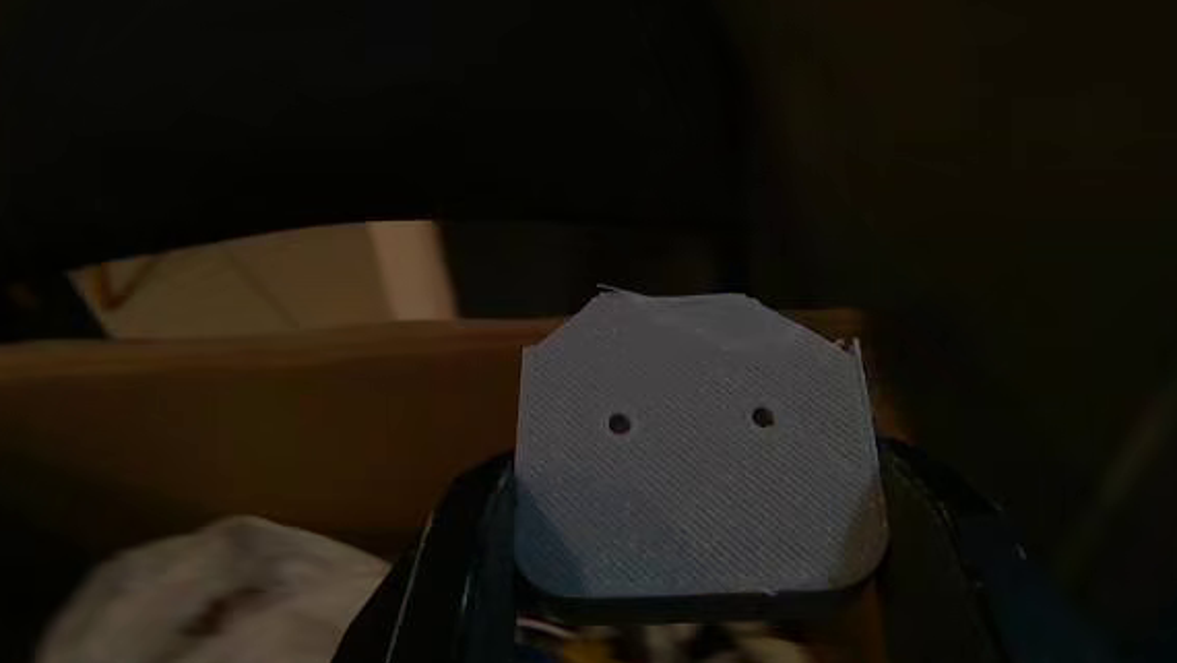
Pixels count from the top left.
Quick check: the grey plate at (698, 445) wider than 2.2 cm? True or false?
true
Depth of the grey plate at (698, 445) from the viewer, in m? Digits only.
0.107
